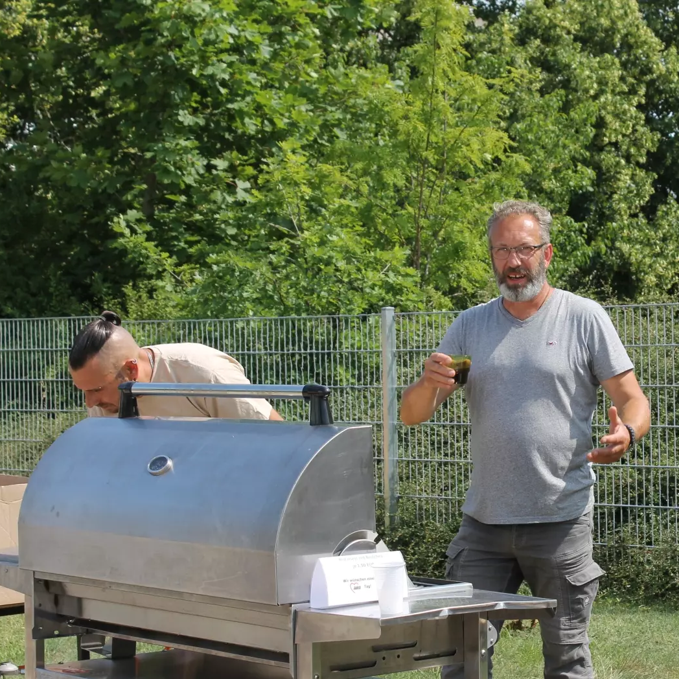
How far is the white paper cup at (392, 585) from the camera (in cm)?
249.6
